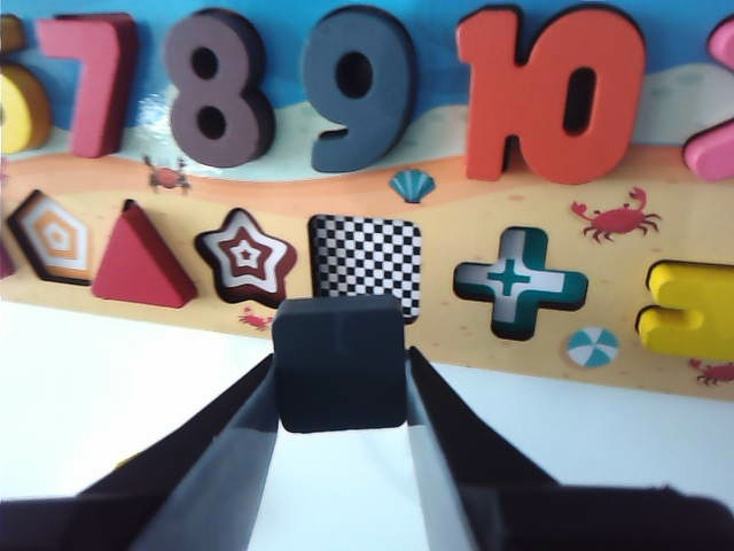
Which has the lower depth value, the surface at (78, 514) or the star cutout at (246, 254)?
The surface at (78, 514).

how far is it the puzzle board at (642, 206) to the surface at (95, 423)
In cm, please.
Roughly 19.9 cm.

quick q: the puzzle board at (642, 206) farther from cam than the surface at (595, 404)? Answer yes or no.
No.

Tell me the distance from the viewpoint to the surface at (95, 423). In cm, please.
Roughly 19.9 cm.

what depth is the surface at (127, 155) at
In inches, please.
Roughly 6.2 in.

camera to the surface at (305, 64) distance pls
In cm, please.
Roughly 12.6 cm.

